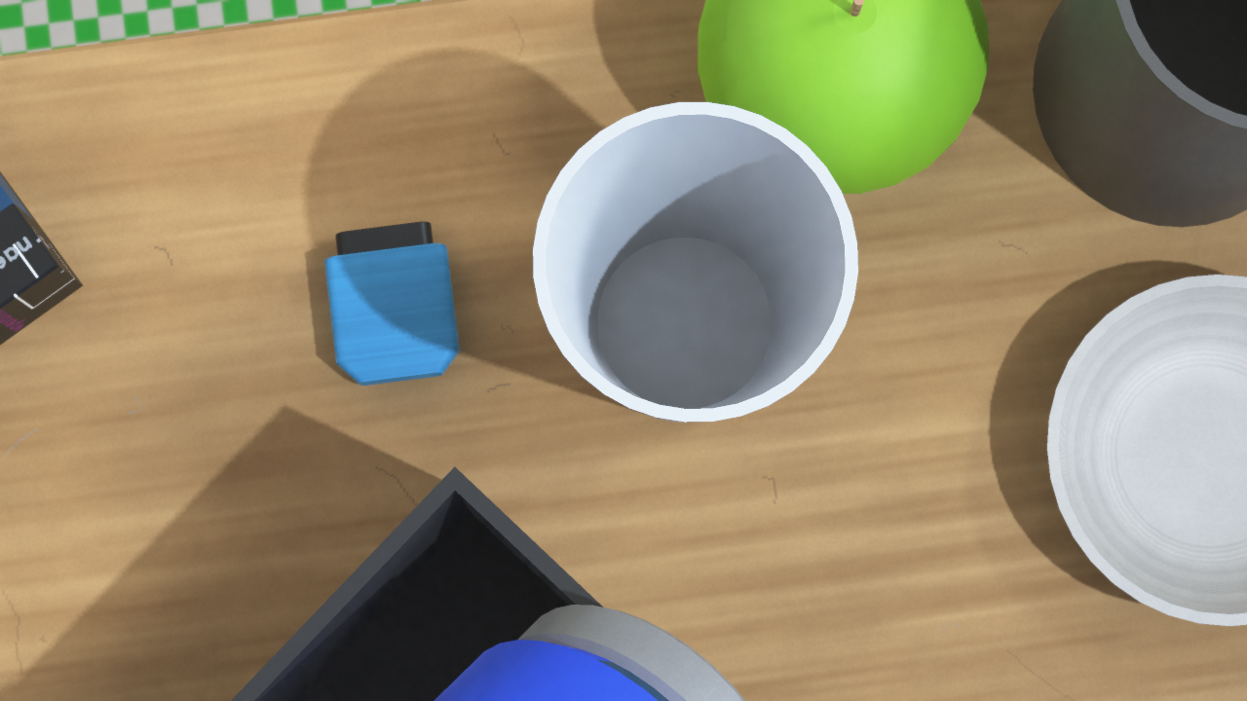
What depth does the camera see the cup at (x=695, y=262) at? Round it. 67 cm from the camera.
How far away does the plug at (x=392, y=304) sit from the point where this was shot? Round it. Looks like 66 cm.
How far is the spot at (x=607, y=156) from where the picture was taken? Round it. That's 59 cm.
